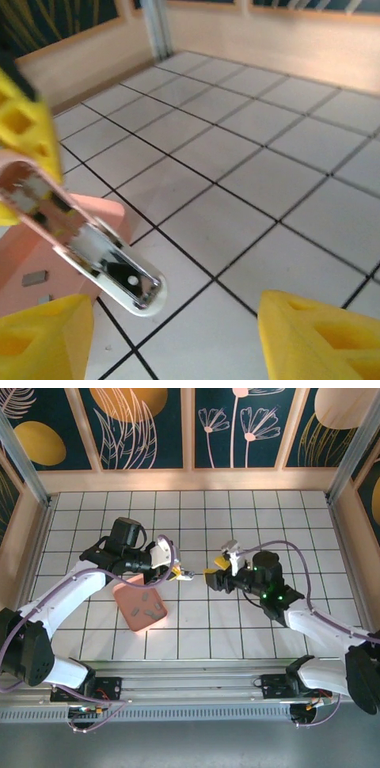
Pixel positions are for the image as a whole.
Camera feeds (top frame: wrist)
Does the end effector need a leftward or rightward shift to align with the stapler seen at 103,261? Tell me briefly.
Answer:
To bring the tool in line with the stapler seen at 103,261, nudge it left.
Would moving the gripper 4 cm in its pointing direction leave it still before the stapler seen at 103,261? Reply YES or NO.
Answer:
YES
